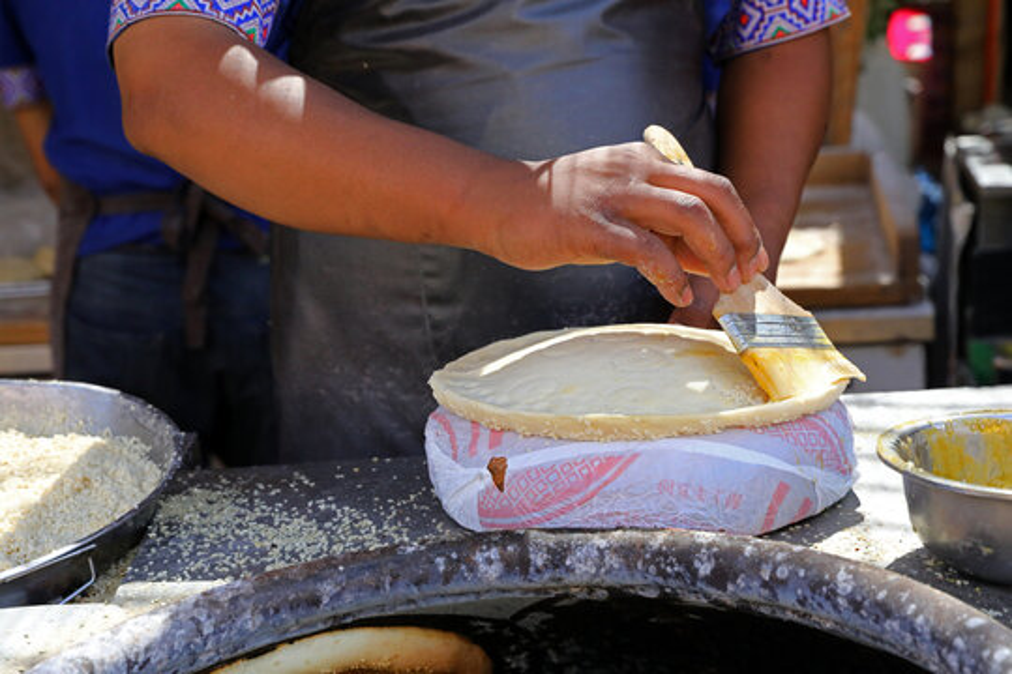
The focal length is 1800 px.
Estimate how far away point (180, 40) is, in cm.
117.0
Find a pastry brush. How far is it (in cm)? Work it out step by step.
Position in the image: (771, 324)
Opposite edges: (643, 131), (814, 390)
Size in the image = sqrt((814 - 643)^2 + (390 - 131)^2) = 310 px
Physical size: about 20.3 cm
Depth = focal length * physical size / size in the image = 1800 * 20.3 / 310 = 117.9 cm
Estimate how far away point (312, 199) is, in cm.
116.4
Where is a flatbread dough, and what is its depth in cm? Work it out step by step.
Position in the image: (613, 384)
Opposite edges: (430, 380), (842, 392)
Size in the image = sqrt((842 - 430)^2 + (392 - 380)^2) = 412 px
Physical size: about 27.2 cm
Depth = focal length * physical size / size in the image = 1800 * 27.2 / 412 = 118.8 cm
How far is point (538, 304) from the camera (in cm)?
140.4
